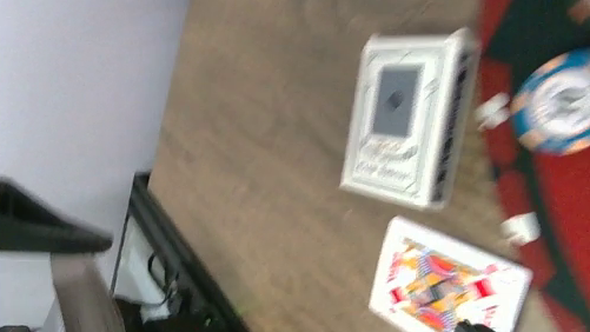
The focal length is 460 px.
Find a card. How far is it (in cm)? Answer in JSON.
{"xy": [433, 283], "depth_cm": 25.6}
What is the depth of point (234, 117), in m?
0.447
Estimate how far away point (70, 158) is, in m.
0.626
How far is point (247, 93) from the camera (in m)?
0.430
